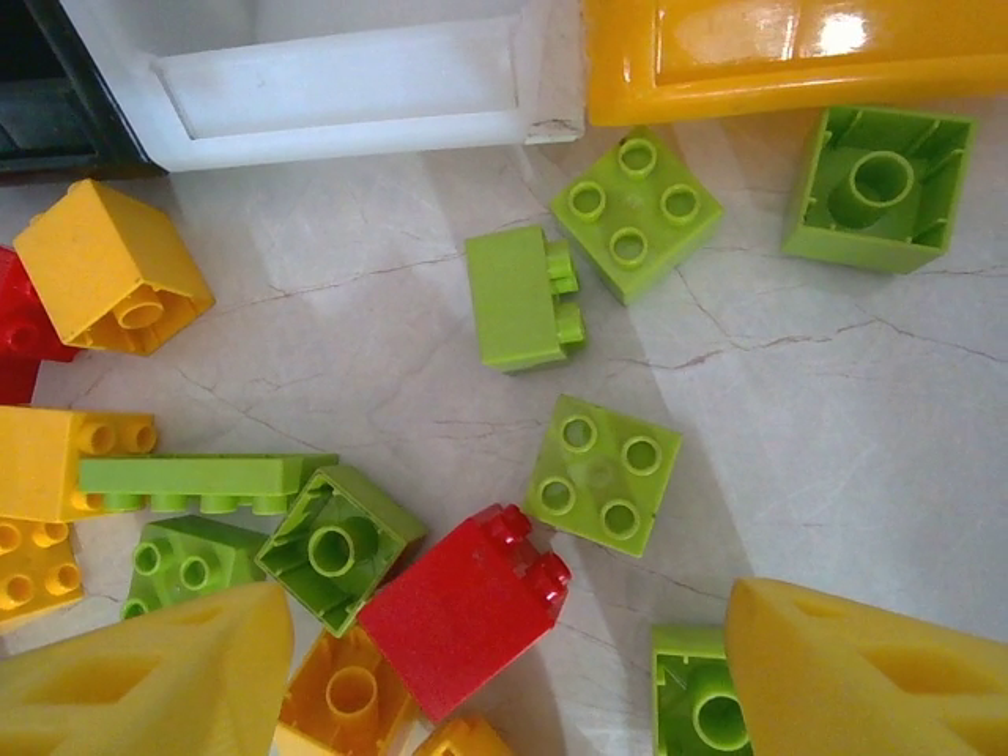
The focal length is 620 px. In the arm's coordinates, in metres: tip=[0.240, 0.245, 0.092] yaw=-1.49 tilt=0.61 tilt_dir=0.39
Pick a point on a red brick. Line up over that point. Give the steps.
Red brick: pixel (465, 607)
Spot straight below the gripper: (566, 541)
Error right in the picture ≈ -0.020 m
Error up in the picture ≈ -0.011 m
Picture right, in the arm's axes = (cos(yaw), sin(yaw)) = (cos(-1.49), sin(-1.49)) = (0.081, -0.997)
Picture up, in the arm's axes = (-sin(yaw), cos(yaw)) = (0.997, 0.081)
Move = error right * picture right + error up * picture up = -0.020 * (0.081, -0.997) + (-0.011) * (0.997, 0.081) = (-0.013, 0.019) m
Goal = tip + move = (0.240, 0.245) + (-0.013, 0.019) = (0.227, 0.264) m
Length of the move = sqrt((-0.013)^2 + 0.019^2) = 0.023 m
Lined up before moving (within 0.02 m)? 0.023 >= 0.02, so no
